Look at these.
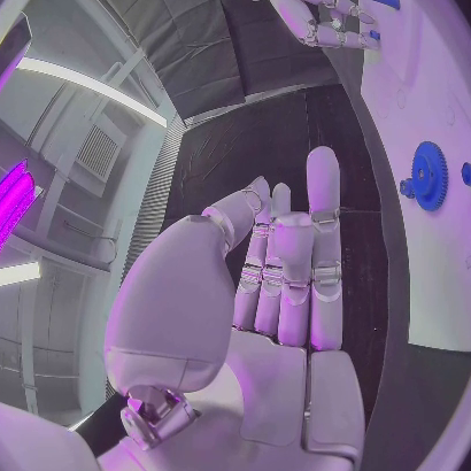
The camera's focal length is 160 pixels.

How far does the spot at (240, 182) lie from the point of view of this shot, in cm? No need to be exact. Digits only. 91
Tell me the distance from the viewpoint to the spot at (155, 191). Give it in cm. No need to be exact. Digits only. 130
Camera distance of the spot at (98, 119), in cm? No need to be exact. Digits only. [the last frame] 126
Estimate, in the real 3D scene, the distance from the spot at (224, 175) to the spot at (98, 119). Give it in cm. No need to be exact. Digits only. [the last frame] 183
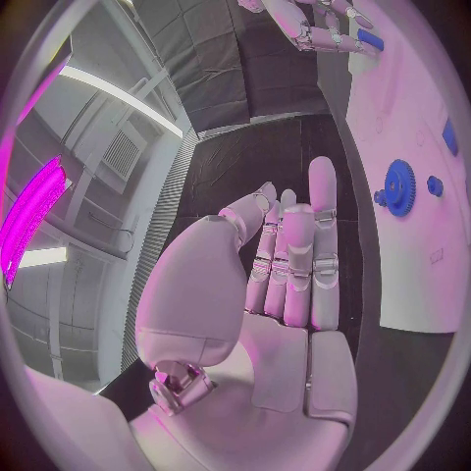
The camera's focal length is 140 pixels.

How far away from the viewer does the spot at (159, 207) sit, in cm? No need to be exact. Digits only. 125
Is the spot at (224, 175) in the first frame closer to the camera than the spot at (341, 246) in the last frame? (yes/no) no
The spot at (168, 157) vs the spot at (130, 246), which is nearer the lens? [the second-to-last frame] spot at (130, 246)
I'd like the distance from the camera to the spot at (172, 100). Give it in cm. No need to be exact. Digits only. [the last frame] 191
